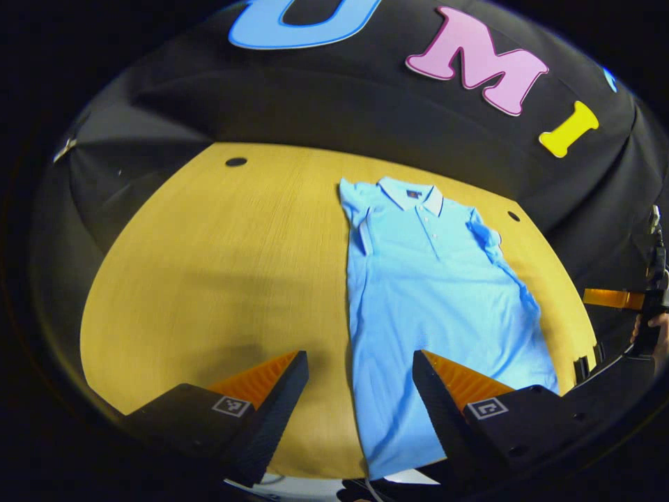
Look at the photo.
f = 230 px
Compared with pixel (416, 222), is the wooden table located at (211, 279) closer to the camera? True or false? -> True.
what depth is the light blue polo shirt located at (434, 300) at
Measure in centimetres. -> It's roughly 28.3 centimetres from the lens.
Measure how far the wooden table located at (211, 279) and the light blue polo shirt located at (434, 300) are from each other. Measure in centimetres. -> Close to 29.7 centimetres.
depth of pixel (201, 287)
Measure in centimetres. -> About 24.1 centimetres.
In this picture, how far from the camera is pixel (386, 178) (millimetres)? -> 506 millimetres, roughly.
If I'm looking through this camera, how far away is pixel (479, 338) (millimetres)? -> That's 245 millimetres.
